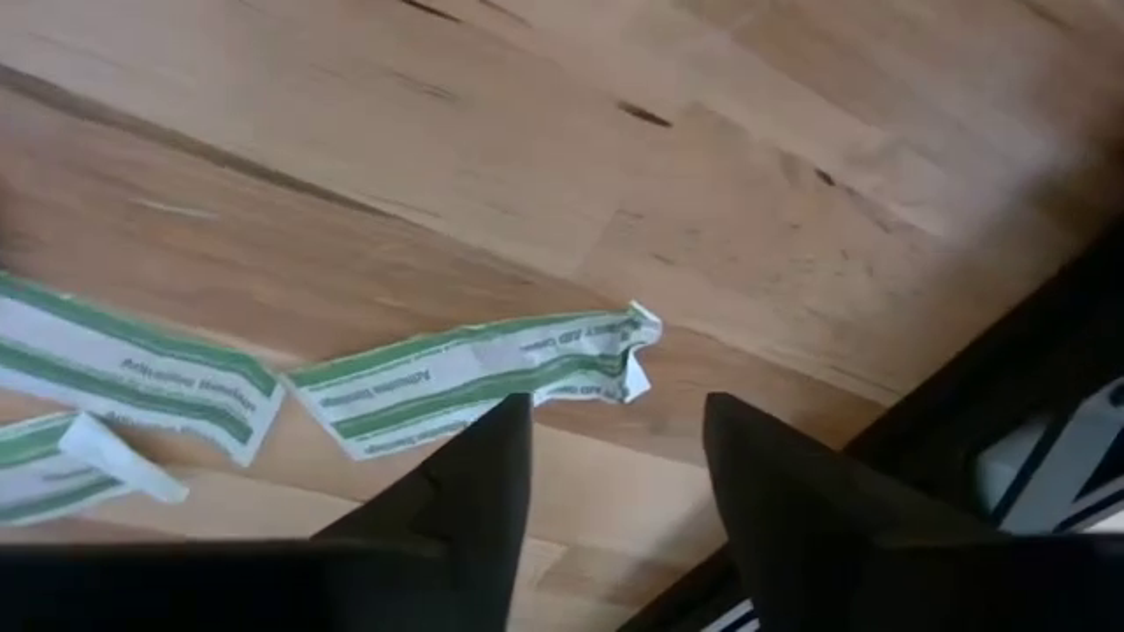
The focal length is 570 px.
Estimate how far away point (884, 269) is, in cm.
13.0
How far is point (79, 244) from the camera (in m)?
0.109
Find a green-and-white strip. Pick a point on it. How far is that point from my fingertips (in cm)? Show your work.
Where the fingertips would meet: pixel (629, 412), depth ~ 10.9 cm
Green-and-white strip: pixel (396, 395), depth ~ 14.1 cm
Forward = object depth - fingertip depth = 14.1 - 10.9 = 3.2 cm
Right of the fingertips ~ -5.5 cm
Down from the fingertips ~ 0.1 cm
Total distance = sqrt(forward**2 + right**2 + down**2) = sqrt(3.2**2 + (-5.5)**2 + 0.1**2) = 6.4 cm
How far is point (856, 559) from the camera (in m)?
0.060
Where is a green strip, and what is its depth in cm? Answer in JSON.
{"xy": [21, 290], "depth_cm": 11.4}
